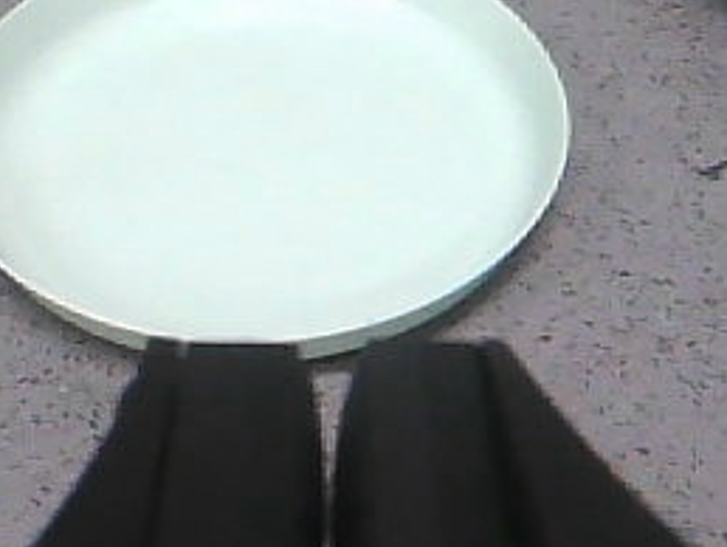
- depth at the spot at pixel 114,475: 9.5 centimetres.
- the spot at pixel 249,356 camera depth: 11.1 centimetres.
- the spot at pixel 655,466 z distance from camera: 34.3 centimetres.
